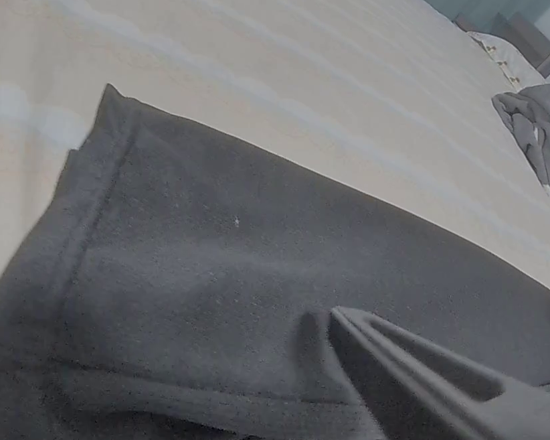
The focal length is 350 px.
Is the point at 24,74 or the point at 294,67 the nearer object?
the point at 24,74

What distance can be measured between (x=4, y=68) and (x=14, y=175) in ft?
0.165

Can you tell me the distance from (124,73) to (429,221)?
198mm

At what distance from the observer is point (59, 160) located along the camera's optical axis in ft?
0.328

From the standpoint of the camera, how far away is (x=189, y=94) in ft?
0.499

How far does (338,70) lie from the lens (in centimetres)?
26.3

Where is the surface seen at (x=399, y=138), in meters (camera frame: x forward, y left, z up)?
(0.264, -0.097, 0.058)

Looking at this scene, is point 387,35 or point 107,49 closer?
point 107,49

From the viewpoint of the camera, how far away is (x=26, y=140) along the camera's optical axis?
0.094 metres

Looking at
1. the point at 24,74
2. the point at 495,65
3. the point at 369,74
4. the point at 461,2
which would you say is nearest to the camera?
the point at 24,74

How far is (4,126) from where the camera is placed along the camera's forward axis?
0.091m

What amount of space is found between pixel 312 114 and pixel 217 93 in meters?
0.066

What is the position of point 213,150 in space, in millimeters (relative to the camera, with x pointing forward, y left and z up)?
(139, 25, 28)

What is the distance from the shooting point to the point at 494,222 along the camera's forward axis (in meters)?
0.307

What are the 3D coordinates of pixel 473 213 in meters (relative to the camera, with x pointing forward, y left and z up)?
(0.282, -0.164, 0.000)

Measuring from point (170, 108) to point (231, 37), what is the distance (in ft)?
0.295

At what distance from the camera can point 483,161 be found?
0.377 meters

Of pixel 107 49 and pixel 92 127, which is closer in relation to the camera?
pixel 92 127

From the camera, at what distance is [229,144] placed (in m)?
0.147

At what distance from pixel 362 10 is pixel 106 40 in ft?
1.344

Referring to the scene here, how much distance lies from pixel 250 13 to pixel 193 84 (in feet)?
0.387

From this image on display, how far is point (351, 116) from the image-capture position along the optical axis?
0.234 meters

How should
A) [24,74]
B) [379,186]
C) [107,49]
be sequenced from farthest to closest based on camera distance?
[379,186] > [107,49] > [24,74]
